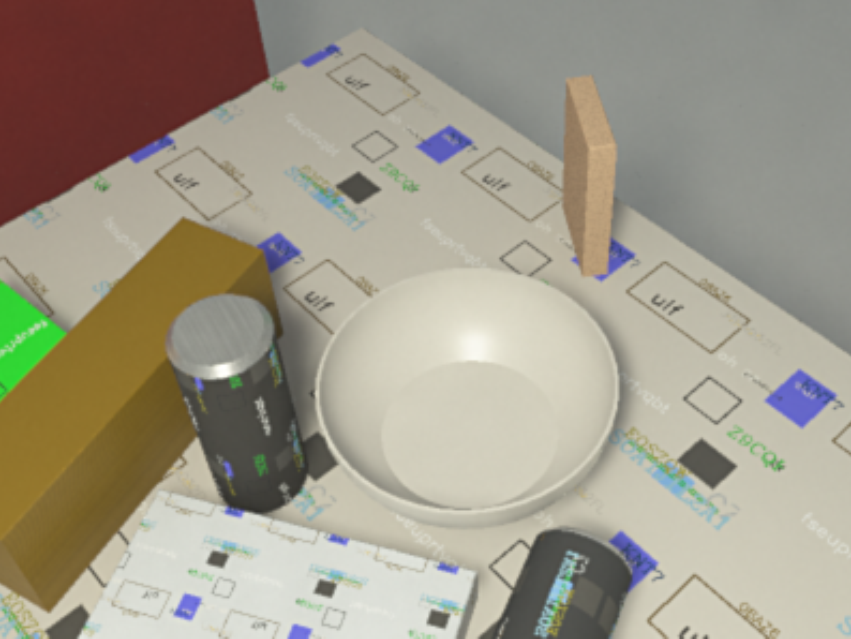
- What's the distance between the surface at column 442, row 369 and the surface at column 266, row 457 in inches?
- 5.3 inches
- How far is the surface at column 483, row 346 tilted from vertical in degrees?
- 52 degrees
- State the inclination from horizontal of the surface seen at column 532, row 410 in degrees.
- 0 degrees
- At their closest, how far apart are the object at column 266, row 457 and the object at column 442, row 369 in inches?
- 0.5 inches
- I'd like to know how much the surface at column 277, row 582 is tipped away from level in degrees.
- 0 degrees
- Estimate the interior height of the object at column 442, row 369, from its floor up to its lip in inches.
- 1.9 inches
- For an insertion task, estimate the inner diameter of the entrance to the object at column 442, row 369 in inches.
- 6.4 inches
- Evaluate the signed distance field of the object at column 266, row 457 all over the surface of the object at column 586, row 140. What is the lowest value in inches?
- 8.5 inches
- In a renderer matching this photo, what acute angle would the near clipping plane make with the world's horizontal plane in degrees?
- 40 degrees
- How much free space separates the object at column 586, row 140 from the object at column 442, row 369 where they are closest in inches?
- 2.4 inches
